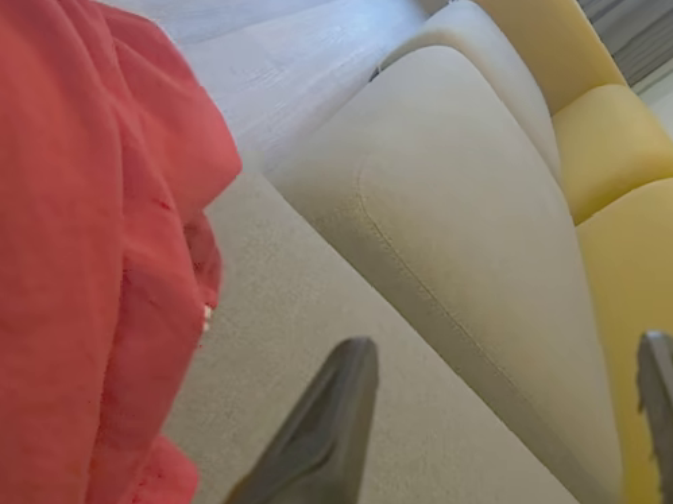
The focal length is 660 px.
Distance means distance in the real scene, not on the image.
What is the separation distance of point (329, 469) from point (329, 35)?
7.007 ft

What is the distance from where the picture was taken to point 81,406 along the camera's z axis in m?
0.198

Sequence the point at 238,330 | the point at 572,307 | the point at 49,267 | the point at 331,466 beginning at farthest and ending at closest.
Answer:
the point at 572,307, the point at 238,330, the point at 49,267, the point at 331,466

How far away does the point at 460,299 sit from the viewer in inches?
27.78

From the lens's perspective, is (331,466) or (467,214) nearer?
(331,466)

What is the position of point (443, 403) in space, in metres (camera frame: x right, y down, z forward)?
(0.074, 0.107, 0.459)

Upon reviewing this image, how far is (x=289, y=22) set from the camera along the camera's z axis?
188.4 cm

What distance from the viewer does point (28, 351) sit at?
7.59 inches

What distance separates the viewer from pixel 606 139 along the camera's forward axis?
6.687ft

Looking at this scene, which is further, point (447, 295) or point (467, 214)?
point (467, 214)

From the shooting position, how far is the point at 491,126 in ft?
4.297

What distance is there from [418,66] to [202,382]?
3.640ft

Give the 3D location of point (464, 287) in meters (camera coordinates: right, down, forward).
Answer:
(0.139, 0.038, 0.715)

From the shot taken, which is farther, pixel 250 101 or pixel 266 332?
pixel 250 101

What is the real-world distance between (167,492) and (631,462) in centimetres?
80.9

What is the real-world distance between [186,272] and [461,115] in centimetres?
100.0

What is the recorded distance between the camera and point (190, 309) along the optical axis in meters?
0.224

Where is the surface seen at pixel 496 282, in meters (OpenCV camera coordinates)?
(0.189, 0.035, 0.769)

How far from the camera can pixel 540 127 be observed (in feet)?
6.558

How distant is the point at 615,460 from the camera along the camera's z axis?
802 millimetres

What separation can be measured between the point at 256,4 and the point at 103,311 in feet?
5.559

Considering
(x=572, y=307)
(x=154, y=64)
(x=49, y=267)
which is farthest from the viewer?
(x=572, y=307)

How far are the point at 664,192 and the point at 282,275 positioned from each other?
4.619ft
